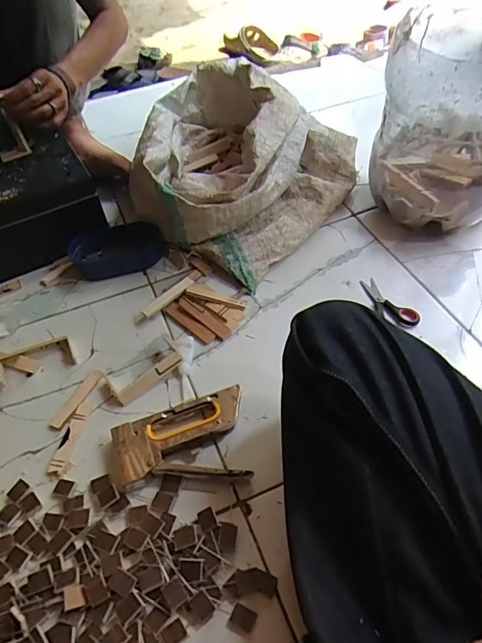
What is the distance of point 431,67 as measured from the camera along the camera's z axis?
1.948 ft

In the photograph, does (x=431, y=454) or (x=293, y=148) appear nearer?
(x=431, y=454)

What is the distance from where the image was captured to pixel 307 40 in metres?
1.43

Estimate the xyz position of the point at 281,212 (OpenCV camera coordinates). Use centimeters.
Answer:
(7.3, -19.5, 81.4)

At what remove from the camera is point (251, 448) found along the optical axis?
57.1 cm

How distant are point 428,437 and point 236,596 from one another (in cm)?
25.5

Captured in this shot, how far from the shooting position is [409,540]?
375 mm

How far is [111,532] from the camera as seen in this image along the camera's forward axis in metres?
0.51

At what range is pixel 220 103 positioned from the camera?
976mm

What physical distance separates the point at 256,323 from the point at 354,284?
6.94 inches

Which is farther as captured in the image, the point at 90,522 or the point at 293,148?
the point at 293,148

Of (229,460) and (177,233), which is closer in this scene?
(229,460)

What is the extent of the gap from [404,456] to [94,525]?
1.139 feet

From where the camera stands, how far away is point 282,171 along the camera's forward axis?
2.537 feet

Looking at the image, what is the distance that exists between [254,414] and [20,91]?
0.62 m

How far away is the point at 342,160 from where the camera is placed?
0.88m

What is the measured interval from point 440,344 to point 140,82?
1233mm

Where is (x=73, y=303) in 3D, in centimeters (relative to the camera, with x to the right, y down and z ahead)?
(-27.7, -2.9, 75.0)

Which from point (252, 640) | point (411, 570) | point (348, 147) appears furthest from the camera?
point (348, 147)

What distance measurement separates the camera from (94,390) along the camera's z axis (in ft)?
2.07

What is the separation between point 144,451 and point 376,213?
0.58 meters

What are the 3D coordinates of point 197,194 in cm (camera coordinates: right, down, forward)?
(-6.7, -19.9, 70.9)

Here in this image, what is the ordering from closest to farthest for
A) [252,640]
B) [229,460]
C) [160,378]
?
[252,640], [229,460], [160,378]
